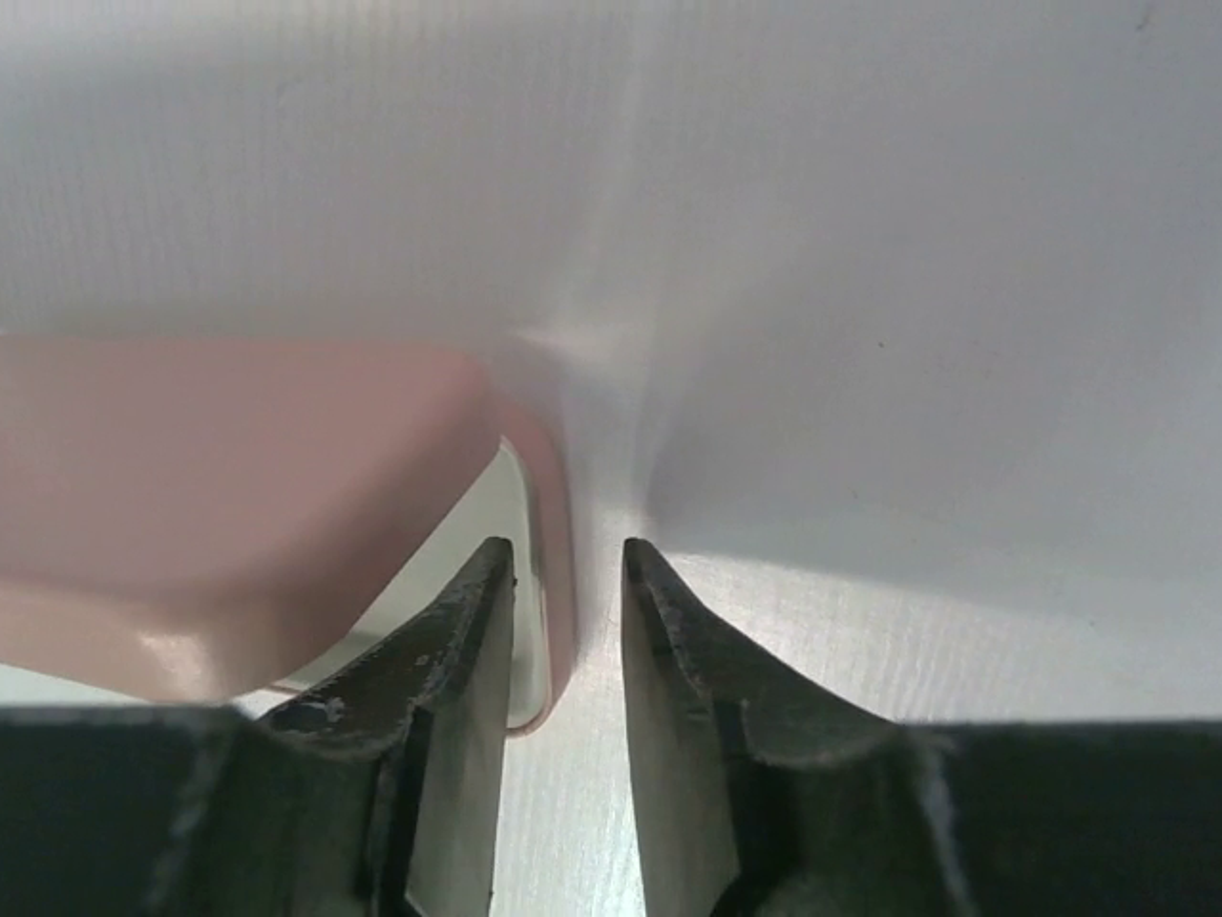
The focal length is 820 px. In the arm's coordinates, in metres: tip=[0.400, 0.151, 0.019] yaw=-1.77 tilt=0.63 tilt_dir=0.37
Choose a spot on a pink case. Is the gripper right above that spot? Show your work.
Pink case: at (142, 478)
Spot straight below the gripper: (587, 528)
Error right in the image ≈ -0.041 m
Error up in the image ≈ 0.028 m
Image right, in the arm's axes = (cos(yaw), sin(yaw)) = (cos(-1.77), sin(-1.77)) = (-0.198, -0.980)
Image up, in the arm's axes = (-sin(yaw), cos(yaw)) = (0.980, -0.198)
Move = error right × image right + error up × image up = -0.041 × (-0.198, -0.980) + 0.028 × (0.980, -0.198) = (0.036, 0.035) m
Target = tip + move = (0.400, 0.151) + (0.036, 0.035) = (0.436, 0.186) m
Distance to move = √(0.036² + 0.035²) = 0.050 m
Lined up (within 0.02 m)? 0.050 ≥ 0.02, so no
